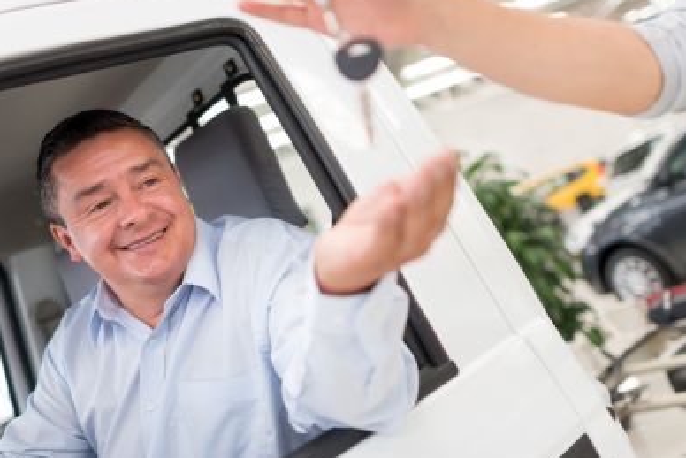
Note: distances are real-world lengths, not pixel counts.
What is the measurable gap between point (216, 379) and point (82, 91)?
81 cm

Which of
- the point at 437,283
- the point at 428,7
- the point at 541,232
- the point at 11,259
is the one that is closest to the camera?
the point at 428,7

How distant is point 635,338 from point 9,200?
9.28ft

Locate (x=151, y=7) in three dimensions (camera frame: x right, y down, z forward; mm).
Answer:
(-275, -317, 1092)

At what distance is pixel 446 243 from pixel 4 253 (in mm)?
1712

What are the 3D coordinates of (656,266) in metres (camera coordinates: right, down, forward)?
(2.63, 0.31, 6.77)

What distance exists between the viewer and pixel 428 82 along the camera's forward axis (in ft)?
59.8

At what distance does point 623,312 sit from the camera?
4085 mm

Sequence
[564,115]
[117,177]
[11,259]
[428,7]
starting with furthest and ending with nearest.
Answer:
[564,115] → [11,259] → [117,177] → [428,7]

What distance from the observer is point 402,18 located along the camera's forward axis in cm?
83

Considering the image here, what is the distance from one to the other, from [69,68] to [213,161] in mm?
655

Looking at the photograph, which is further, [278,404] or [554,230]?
[554,230]

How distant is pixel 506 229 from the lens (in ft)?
16.0

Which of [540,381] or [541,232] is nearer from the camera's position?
[540,381]

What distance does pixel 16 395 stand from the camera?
2.42 m

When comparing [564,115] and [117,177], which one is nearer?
[117,177]

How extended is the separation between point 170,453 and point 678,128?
6.87m

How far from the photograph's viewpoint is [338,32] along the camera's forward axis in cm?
83

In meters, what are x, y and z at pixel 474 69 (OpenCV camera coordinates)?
(0.16, -0.19, 0.93)

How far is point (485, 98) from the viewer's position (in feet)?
69.9

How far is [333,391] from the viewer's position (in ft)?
3.18

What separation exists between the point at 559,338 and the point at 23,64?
0.91 m

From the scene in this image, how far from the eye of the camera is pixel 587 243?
24.3ft
